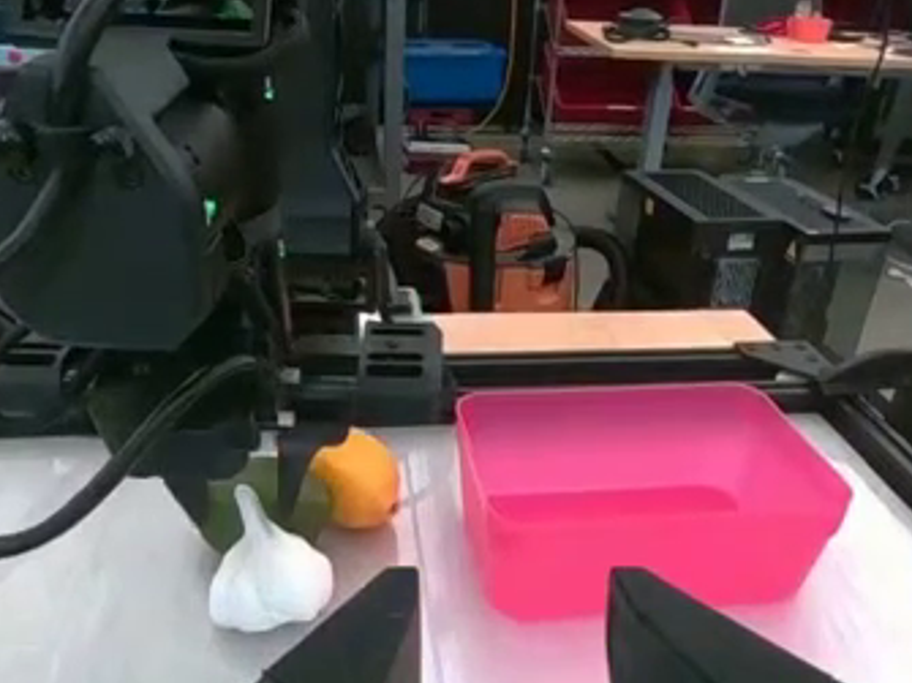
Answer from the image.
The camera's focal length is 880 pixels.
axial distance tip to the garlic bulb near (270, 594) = 28.0 centimeters.
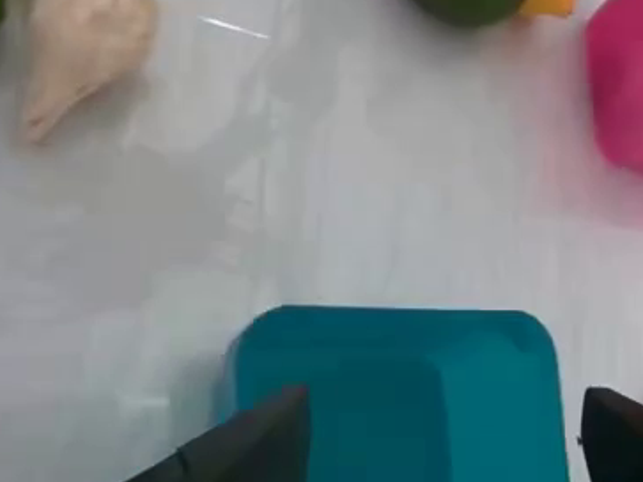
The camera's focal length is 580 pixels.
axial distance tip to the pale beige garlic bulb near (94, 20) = 11.7 centimeters.
